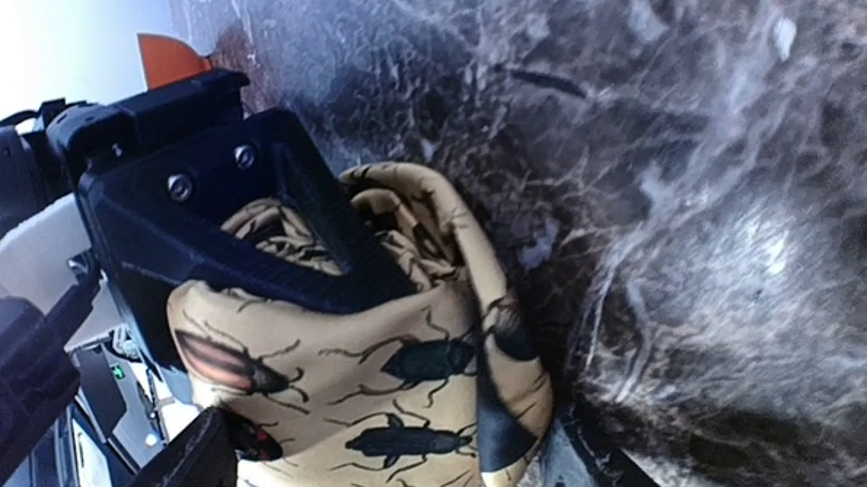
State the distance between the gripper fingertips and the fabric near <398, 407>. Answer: 0.3 inches
